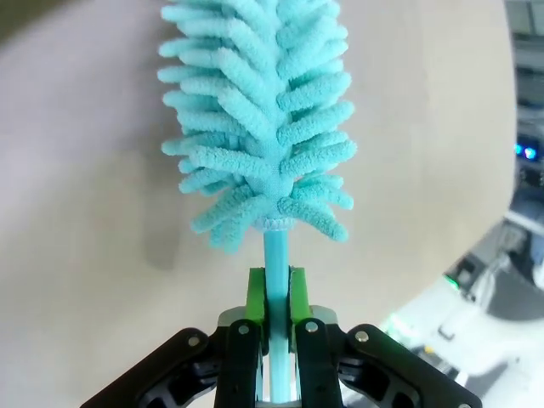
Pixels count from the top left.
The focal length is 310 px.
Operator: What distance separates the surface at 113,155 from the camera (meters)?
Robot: The surface at 113,155 sits about 0.172m away.
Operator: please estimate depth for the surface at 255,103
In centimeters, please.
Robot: Roughly 10.2cm from the viewpoint.
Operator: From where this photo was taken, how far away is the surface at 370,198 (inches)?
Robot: Around 10.6in.
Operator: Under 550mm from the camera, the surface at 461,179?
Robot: yep
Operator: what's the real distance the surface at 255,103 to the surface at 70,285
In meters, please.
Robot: My estimate is 0.188m.
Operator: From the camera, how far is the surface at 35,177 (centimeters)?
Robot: That's 15.3cm.
